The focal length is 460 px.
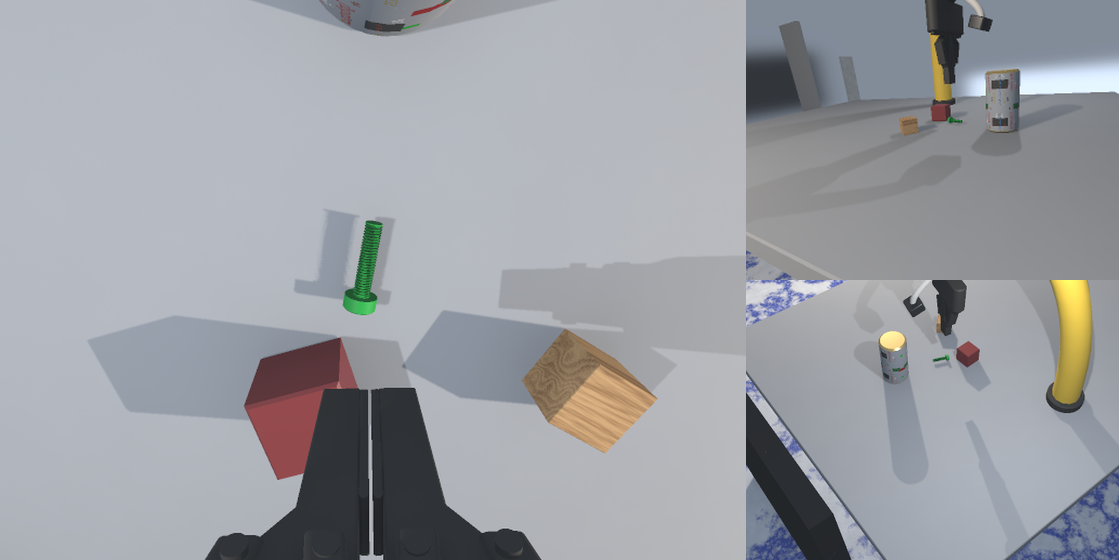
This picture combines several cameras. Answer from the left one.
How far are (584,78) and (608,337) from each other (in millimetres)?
124

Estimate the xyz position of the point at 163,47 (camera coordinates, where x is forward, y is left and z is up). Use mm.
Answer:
(179, 82, 90)

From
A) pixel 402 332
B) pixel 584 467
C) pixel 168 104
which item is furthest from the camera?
pixel 584 467

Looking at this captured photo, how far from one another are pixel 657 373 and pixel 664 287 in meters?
0.05

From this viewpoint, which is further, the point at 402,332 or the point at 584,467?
the point at 584,467

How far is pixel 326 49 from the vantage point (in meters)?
0.18

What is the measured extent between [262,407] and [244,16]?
154mm

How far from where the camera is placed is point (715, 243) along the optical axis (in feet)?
0.72

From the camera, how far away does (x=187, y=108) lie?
7.38 inches

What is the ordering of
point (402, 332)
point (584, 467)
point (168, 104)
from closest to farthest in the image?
point (168, 104)
point (402, 332)
point (584, 467)

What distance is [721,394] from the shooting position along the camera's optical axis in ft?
0.82

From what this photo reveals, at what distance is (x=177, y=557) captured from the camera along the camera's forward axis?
0.27 meters

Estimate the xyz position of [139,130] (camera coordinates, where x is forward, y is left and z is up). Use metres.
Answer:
(0.190, 0.096, 0.061)

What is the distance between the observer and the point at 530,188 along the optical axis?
0.20 metres

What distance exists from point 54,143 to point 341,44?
0.408 feet

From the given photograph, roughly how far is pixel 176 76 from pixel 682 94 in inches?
8.16

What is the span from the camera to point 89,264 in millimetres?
208

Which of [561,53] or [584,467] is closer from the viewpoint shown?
[561,53]

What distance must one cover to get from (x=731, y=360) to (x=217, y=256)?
265 mm

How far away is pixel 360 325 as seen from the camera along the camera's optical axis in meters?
0.23

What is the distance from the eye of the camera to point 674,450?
0.26 m

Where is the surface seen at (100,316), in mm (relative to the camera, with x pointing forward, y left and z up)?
(217, 128, -18)
